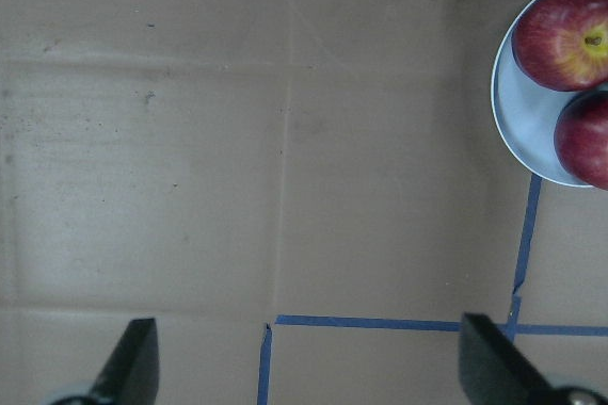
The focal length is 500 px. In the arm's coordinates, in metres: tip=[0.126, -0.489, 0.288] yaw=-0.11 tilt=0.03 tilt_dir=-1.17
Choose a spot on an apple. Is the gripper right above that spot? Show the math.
Apple: at (559, 42)
Going straight down, the gripper lands at: (279, 173)
Error right in the image ≈ 0.203 m
Error up in the image ≈ 0.105 m
Image right, in the arm's axes = (cos(yaw), sin(yaw)) = (cos(-0.11), sin(-0.11)) = (0.994, -0.110)
Image up, in the arm's axes = (-sin(yaw), cos(yaw)) = (0.110, 0.994)
Move = error right * image right + error up * image up = 0.203 * (0.994, -0.110) + 0.105 * (0.110, 0.994) = (0.213, 0.082) m
Target = tip + move = (0.126, -0.489) + (0.213, 0.082) = (0.339, -0.407) m
Distance to move = sqrt(0.213^2 + 0.082^2) = 0.228 m
Lined up (within 0.02 m)? 0.228 >= 0.02, so no
